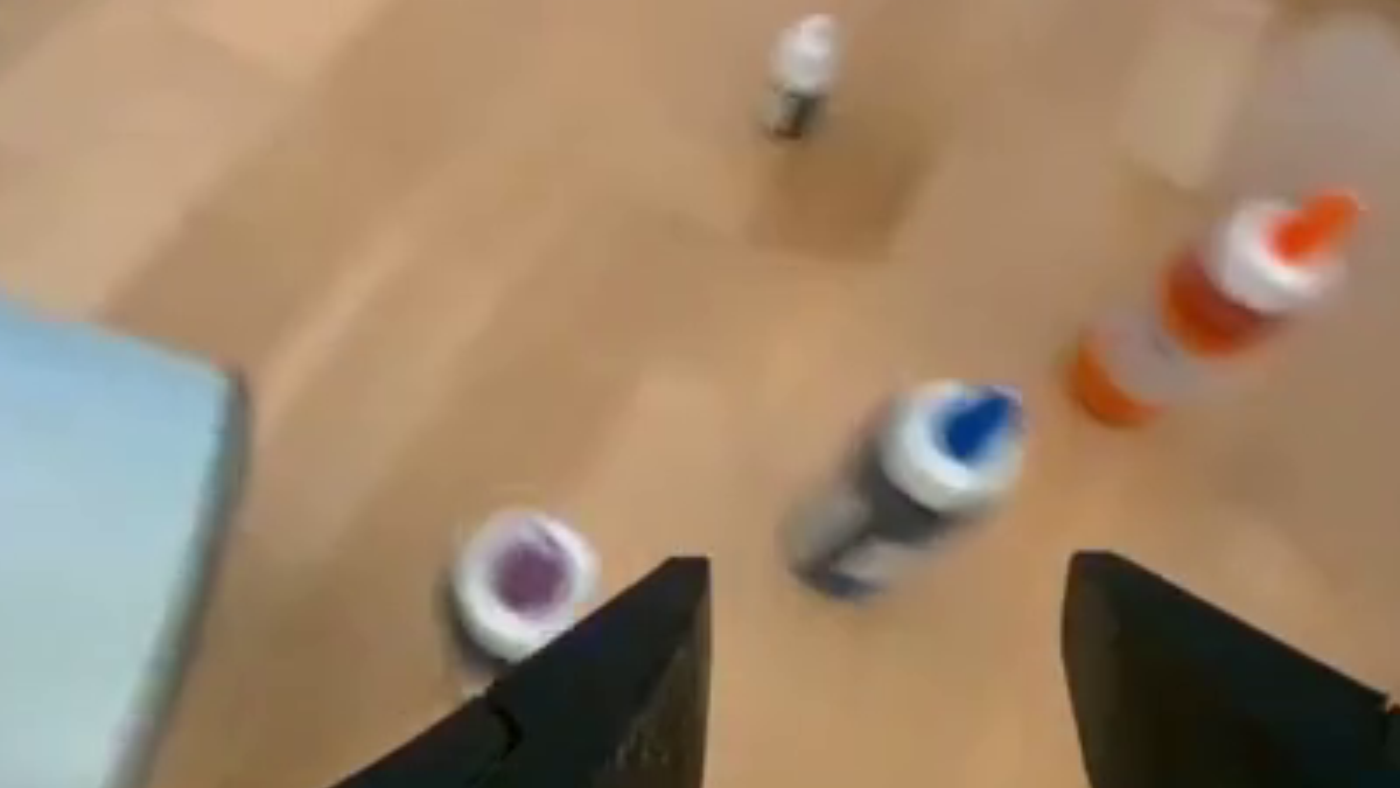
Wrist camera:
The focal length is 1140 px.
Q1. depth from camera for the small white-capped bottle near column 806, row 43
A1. approximately 14.9 in

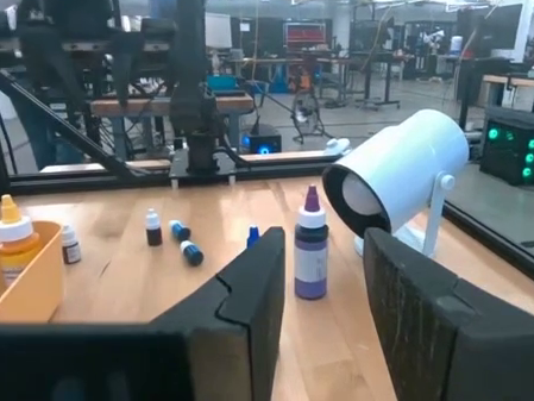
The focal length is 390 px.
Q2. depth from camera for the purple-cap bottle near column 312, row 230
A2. approximately 14.9 in

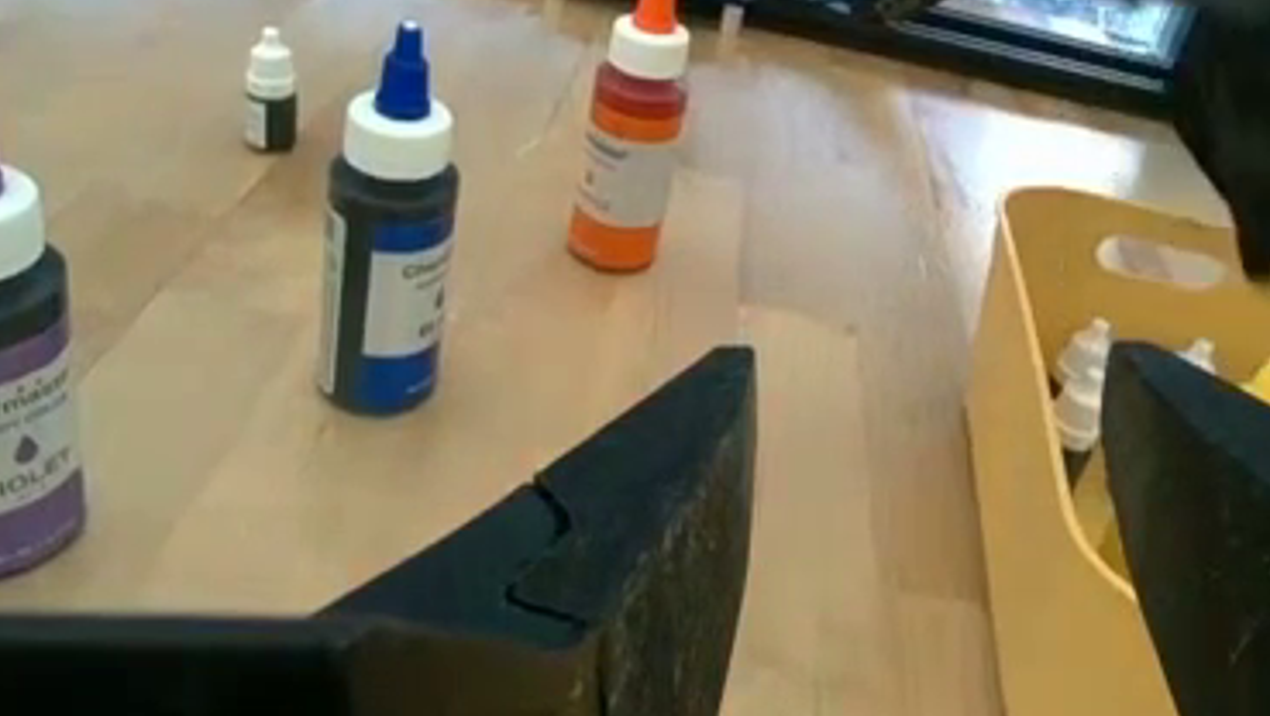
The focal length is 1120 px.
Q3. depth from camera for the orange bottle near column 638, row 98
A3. approximately 15.8 in

